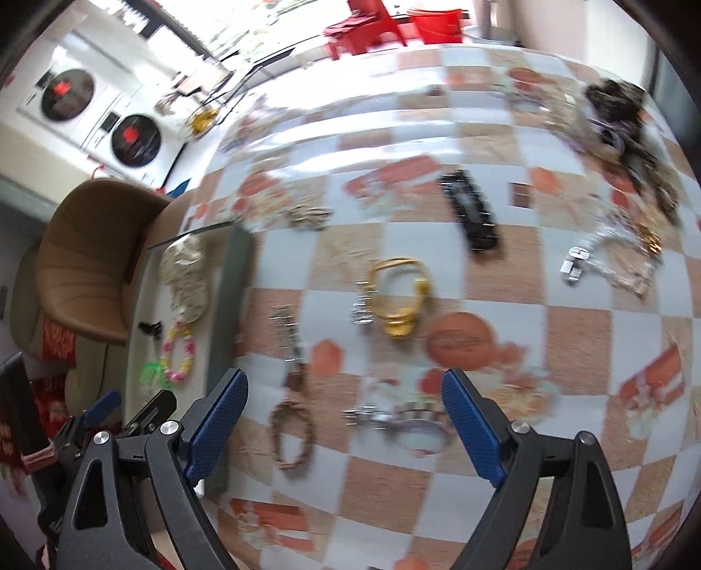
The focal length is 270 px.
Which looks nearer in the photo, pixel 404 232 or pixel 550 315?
pixel 550 315

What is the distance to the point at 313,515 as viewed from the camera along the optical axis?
0.177 m

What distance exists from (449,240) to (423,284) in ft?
0.146

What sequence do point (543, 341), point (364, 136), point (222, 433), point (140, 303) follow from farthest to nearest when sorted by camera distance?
point (140, 303)
point (364, 136)
point (543, 341)
point (222, 433)

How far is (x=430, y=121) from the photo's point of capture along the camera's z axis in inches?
9.11

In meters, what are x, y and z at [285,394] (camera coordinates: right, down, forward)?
(-0.051, 0.082, 0.219)

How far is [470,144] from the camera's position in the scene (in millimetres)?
207

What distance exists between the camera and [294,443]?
0.203 metres

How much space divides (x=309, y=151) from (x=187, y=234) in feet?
0.570

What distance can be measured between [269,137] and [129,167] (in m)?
2.080

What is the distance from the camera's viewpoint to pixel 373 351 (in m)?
0.198

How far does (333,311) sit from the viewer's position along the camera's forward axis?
22.1cm

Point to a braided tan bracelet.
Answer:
(292, 434)

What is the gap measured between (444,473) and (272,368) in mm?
167

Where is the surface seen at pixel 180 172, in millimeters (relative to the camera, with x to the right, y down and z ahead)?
(-1302, -1009, 1692)

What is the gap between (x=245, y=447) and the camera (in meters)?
0.220

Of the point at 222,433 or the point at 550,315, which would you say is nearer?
the point at 222,433

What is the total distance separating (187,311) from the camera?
0.267 metres
